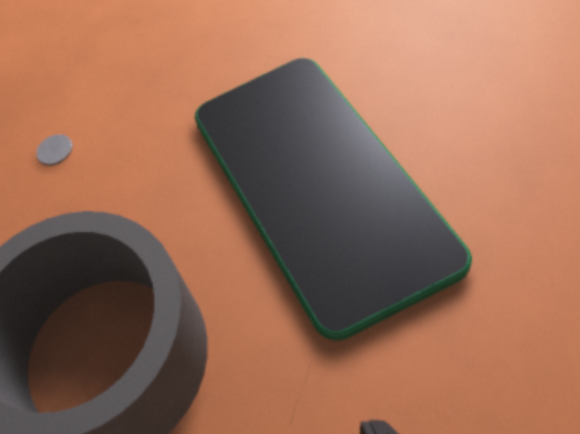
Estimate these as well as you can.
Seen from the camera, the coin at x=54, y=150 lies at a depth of 13 inches.
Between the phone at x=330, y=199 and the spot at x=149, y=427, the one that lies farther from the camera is the phone at x=330, y=199.
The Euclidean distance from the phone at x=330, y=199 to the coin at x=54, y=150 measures 6 inches.
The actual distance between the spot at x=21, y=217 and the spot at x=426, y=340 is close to 8 inches.
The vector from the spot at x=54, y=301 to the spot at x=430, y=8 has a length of 10 inches.
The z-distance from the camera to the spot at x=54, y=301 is 11 inches.
